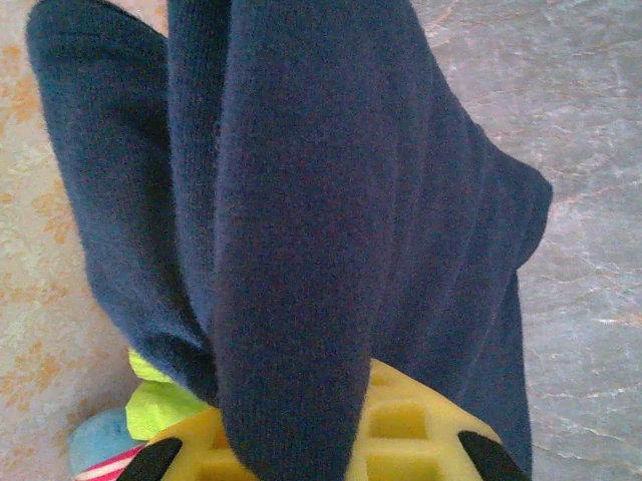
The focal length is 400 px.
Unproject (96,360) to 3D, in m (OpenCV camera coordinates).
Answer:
(-0.214, 0.116, 0.382)

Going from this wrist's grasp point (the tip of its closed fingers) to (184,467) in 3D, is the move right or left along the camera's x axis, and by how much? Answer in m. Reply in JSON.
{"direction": "left", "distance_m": 0.020}

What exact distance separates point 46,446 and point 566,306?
17.77 inches

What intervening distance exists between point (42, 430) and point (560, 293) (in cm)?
44.3

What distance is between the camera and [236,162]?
0.055m

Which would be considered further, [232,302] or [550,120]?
[550,120]

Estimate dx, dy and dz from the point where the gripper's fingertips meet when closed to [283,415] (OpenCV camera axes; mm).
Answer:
(-6, -11, -40)

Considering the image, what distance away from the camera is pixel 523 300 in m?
0.299

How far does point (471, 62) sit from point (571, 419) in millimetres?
284

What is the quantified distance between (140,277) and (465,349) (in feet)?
0.393

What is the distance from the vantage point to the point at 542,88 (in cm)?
30.2

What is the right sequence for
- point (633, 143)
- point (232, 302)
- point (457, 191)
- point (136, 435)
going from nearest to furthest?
point (232, 302), point (457, 191), point (633, 143), point (136, 435)

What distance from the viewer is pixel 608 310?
0.281 m

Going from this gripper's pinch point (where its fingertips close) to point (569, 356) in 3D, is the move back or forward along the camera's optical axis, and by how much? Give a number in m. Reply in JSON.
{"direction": "forward", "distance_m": 0.193}

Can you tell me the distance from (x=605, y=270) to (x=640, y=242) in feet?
0.097

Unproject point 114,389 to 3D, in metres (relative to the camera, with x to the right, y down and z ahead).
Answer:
(-0.213, 0.156, 0.413)

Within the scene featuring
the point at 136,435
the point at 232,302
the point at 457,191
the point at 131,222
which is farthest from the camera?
the point at 136,435

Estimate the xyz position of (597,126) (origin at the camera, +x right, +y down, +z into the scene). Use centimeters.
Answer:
(20.8, -8.5, 28.9)

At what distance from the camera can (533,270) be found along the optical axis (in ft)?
0.974

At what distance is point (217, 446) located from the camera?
0.061 meters

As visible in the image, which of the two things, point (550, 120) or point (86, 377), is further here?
point (86, 377)

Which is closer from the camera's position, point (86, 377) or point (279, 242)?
point (279, 242)

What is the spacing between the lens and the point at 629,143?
282 millimetres

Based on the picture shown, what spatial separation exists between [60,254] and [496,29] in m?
0.400

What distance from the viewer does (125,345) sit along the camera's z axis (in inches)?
16.29

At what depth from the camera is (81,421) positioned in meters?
0.381

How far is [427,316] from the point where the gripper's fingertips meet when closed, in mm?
47
